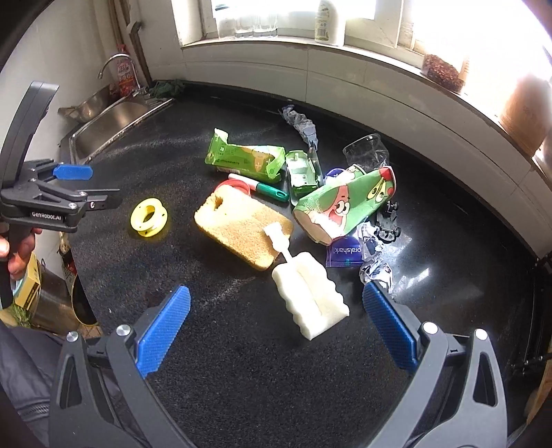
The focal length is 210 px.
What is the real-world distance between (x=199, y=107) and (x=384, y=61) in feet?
1.52

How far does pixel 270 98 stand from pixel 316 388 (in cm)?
51.5

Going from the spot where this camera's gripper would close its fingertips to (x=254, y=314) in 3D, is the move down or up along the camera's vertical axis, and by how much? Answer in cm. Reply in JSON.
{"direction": "down", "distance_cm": 5.9}

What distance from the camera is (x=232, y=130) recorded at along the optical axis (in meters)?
0.40

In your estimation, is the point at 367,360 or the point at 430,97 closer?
the point at 367,360

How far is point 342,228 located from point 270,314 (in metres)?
0.12

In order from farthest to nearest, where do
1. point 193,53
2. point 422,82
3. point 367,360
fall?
point 193,53 > point 422,82 > point 367,360

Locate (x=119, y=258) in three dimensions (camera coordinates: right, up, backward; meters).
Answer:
(-0.235, -0.048, -0.247)

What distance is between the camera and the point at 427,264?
23.4 centimetres

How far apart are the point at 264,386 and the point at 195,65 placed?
0.75 m

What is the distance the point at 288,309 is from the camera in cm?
19.5

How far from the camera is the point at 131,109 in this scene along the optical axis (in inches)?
22.26

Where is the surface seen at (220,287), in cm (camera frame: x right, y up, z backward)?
(-6.6, -7.1, -22.9)

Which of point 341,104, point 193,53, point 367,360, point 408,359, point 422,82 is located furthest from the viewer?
point 193,53

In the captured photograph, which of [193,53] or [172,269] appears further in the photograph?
[193,53]

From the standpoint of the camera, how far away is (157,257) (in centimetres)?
24.9

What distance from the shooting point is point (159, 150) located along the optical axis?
1.248ft

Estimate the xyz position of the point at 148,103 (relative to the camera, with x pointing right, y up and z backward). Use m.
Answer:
(-0.464, 0.439, -0.560)

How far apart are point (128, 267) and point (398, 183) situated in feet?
1.44

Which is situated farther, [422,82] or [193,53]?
[193,53]

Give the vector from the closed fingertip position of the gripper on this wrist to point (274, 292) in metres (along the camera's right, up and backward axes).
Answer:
(-0.005, -0.037, -0.097)

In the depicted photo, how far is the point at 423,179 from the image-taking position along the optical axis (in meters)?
0.31

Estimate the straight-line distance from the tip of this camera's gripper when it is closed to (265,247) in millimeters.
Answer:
96

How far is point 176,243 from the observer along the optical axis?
26.1cm

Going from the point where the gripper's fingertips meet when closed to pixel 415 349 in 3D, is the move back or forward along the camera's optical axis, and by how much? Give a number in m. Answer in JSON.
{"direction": "back", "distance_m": 0.072}

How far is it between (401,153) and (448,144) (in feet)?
0.30

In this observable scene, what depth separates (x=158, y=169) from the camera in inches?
13.59
